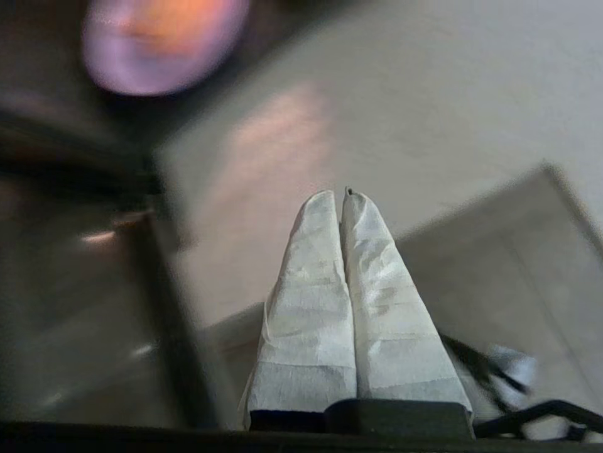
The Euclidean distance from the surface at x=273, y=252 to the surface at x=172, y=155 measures 20.1 centimetres.
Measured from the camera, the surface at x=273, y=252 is 46.1 centimetres away.
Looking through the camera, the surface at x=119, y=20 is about 49.4 centimetres away.
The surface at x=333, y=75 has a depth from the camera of 44.9 centimetres.
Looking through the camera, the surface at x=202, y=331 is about 49.2 centimetres away.
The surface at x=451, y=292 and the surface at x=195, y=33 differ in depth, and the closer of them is the surface at x=451, y=292.
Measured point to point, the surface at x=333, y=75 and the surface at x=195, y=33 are 16.5 centimetres apart.
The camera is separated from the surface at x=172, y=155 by 53.5 centimetres.
